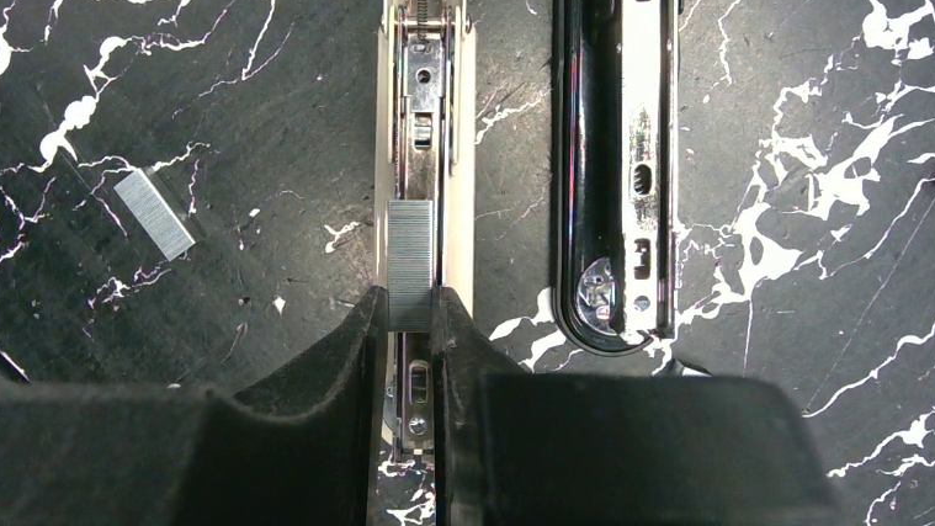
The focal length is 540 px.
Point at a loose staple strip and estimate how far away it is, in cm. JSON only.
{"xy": [153, 214], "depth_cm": 18.4}
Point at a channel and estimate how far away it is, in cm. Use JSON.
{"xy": [421, 83], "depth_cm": 15.6}
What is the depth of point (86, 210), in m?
0.19
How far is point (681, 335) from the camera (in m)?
0.19
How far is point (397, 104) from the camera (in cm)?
15.8
